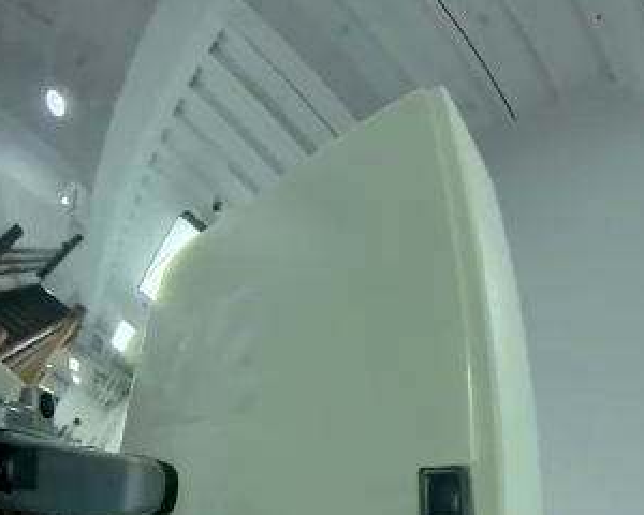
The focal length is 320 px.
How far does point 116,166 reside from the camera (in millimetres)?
2135

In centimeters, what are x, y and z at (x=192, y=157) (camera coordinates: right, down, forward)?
(-83.4, -67.2, 216.6)

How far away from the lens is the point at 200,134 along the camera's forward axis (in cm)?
204.3

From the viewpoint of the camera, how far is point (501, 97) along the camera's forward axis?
4.354 ft

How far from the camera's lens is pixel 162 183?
239.0cm

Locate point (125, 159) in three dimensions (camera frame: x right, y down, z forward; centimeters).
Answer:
(-125.6, -68.8, 207.3)

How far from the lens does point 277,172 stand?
201.7cm

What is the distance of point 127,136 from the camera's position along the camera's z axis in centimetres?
194.9

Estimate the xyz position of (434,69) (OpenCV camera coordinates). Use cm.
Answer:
(45.7, -84.9, 138.6)

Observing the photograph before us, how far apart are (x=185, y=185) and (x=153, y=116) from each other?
570 millimetres

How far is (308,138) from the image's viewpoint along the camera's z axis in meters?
1.839

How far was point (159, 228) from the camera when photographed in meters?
2.678

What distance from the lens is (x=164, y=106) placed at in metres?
1.842

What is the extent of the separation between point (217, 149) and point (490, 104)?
1.511m

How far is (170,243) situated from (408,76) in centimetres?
166.8
